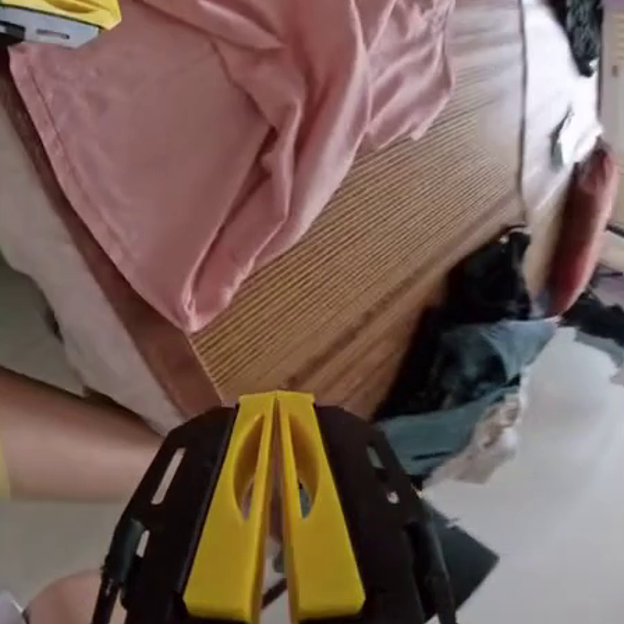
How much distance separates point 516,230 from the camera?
742 millimetres

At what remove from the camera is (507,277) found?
2.273ft

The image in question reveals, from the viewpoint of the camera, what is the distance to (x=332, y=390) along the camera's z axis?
1.688 ft

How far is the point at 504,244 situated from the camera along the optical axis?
0.716 m

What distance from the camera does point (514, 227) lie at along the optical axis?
2.385ft

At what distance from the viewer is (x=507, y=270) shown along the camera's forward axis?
0.696 meters
